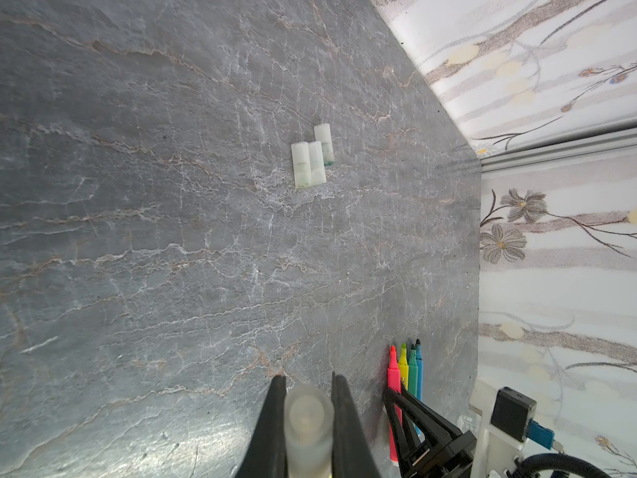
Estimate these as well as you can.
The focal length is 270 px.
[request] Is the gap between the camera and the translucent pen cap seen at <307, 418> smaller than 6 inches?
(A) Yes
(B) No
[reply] A
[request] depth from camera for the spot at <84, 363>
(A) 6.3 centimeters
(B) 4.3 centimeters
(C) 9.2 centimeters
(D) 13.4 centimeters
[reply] D
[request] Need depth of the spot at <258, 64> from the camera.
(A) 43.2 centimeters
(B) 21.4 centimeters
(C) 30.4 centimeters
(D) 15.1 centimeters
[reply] B
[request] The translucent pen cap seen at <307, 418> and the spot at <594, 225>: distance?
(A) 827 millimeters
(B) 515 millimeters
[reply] A
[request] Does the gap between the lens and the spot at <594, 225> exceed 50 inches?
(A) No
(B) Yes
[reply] A
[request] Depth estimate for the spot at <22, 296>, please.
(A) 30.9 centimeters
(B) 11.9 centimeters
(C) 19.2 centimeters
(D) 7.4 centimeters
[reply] B
